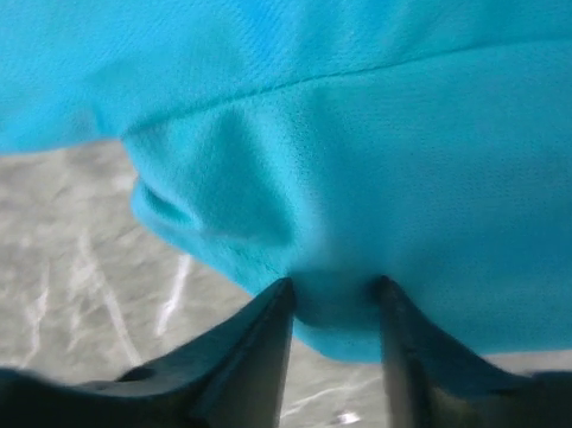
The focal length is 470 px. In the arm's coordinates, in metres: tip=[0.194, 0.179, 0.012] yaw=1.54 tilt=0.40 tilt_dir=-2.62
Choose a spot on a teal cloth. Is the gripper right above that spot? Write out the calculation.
Teal cloth: at (482, 128)
Spot straight below the gripper: (334, 291)
Error right in the image ~ 0.038 m
Error up in the image ~ 0.055 m
Image right, in the arm's axes = (cos(yaw), sin(yaw)) = (cos(1.54), sin(1.54)) = (0.031, 1.000)
Image up, in the arm's axes = (-sin(yaw), cos(yaw)) = (-1.000, 0.031)
Move = error right * image right + error up * image up = 0.038 * (0.031, 1.000) + 0.055 * (-1.000, 0.031) = (-0.054, 0.040) m
Target = tip + move = (0.194, 0.179) + (-0.054, 0.040) = (0.140, 0.219) m
Distance to move = sqrt((-0.054)**2 + 0.040**2) = 0.067 m
Lined up (within 0.02 m)? 0.067 >= 0.02, so no
